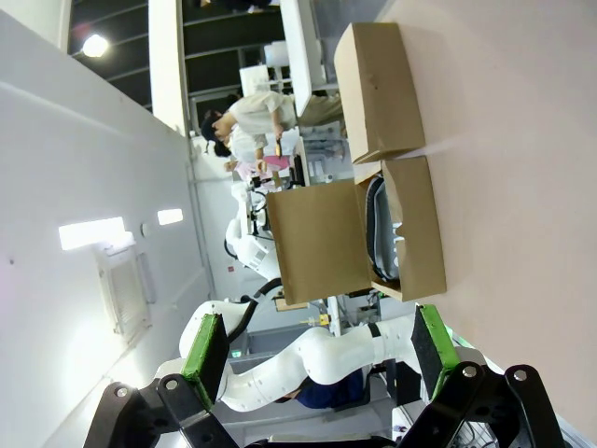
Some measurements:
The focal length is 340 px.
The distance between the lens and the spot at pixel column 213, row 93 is 5.88 m.
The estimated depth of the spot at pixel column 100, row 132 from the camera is 2.54 m.
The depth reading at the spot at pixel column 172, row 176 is 4.59 m.
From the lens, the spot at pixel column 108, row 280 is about 2.39 m away.
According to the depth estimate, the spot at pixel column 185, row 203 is 5.11 m from the camera.
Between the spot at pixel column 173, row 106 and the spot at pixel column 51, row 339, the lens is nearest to the spot at pixel column 51, row 339.
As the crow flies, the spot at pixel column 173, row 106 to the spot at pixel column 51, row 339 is 4.66 m.
